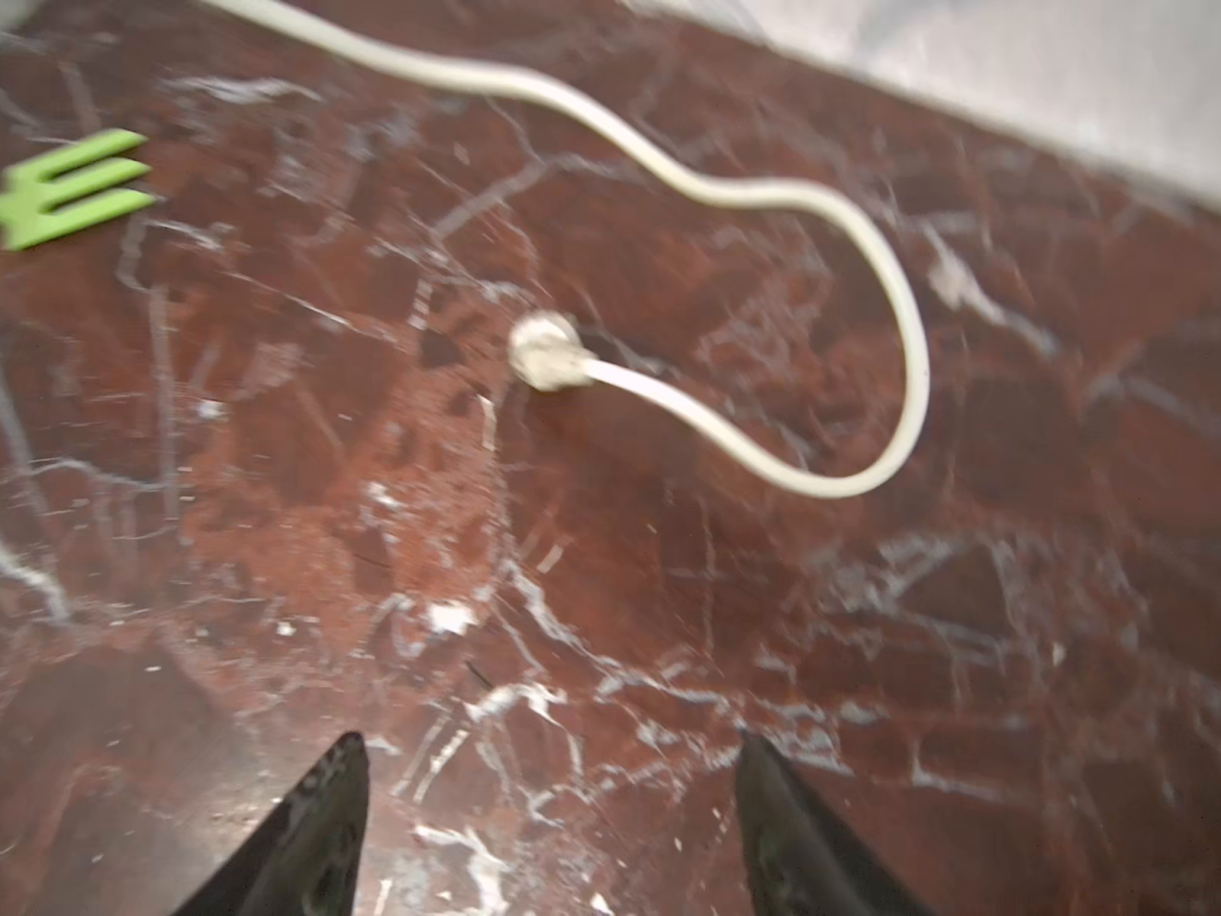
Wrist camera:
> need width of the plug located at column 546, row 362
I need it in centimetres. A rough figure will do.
approximately 4 cm
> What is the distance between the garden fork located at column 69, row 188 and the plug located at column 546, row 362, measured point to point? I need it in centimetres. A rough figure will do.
approximately 34 cm
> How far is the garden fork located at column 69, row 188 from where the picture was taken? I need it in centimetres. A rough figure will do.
approximately 33 cm
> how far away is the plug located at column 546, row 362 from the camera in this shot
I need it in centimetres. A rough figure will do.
approximately 26 cm
